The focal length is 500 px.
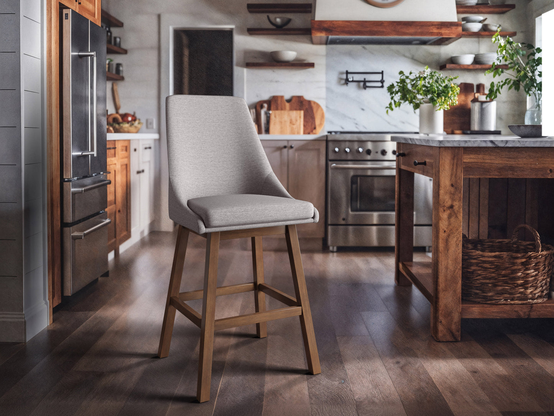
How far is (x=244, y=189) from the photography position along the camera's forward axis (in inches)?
76.5

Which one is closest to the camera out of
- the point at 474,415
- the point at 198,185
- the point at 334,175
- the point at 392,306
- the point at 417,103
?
the point at 474,415

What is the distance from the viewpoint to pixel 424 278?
2426 millimetres

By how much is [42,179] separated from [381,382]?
5.19 feet

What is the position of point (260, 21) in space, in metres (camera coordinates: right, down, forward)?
(-0.15, -1.67, 4.48)

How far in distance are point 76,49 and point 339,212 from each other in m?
2.18

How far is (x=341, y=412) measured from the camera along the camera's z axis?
1442 mm

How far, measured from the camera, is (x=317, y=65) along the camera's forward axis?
4.49 m

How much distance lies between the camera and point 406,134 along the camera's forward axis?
391 centimetres

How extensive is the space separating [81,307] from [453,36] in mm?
3246

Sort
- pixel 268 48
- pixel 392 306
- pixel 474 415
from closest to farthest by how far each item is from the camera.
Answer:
pixel 474 415
pixel 392 306
pixel 268 48

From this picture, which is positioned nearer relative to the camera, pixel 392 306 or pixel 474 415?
pixel 474 415

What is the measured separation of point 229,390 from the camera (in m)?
1.57

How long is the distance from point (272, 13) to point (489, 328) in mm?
3353

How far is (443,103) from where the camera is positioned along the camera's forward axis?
9.71 feet

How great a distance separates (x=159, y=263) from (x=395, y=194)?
1559 millimetres

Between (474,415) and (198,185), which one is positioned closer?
(474,415)

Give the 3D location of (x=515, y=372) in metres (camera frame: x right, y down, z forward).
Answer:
(0.81, 0.56, 1.70)

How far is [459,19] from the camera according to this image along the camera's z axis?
445 centimetres

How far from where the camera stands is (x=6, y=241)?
77.3 inches

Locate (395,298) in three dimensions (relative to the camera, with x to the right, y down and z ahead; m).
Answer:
(0.61, 0.46, 2.56)

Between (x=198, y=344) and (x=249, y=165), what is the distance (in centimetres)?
72
